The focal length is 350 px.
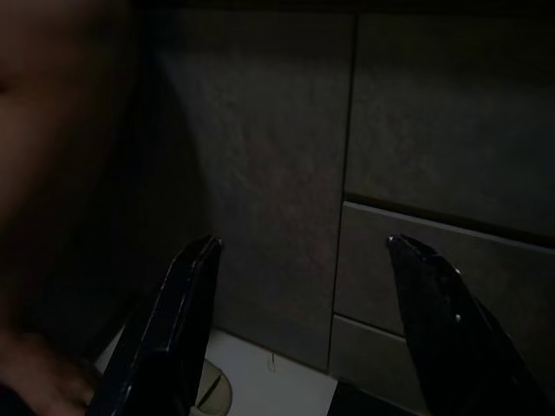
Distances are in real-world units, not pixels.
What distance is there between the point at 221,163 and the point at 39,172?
0.602 feet

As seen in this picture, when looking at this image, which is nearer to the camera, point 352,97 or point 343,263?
point 352,97

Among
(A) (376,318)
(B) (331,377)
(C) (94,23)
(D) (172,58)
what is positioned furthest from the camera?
(B) (331,377)

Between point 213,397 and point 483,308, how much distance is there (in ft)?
2.496

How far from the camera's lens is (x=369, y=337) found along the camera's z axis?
532 mm

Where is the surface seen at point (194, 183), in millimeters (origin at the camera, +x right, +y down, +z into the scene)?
(-116, -25, 472)

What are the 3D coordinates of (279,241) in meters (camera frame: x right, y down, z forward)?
(-0.003, 0.052, 0.474)

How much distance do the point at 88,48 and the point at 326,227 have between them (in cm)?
28.8

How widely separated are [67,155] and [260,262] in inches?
11.71

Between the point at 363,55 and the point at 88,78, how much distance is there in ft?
0.710

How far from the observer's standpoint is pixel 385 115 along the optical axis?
11.77 inches

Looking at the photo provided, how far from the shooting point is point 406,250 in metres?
0.099

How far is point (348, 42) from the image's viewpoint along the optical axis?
0.896ft

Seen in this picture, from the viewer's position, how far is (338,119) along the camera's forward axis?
0.320m

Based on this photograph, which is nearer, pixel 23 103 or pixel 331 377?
pixel 23 103

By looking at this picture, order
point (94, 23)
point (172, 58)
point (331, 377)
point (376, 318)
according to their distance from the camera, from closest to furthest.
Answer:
point (94, 23)
point (172, 58)
point (376, 318)
point (331, 377)

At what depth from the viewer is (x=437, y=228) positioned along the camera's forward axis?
35.0 cm

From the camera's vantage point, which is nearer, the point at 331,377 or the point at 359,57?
the point at 359,57

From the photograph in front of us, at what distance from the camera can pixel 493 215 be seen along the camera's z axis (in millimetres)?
315

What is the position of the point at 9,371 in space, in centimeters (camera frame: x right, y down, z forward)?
(-30.1, 18.7, 38.8)

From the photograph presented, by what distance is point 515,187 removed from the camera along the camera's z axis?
0.290m

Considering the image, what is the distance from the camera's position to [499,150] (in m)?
0.277

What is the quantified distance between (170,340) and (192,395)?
2.0 cm
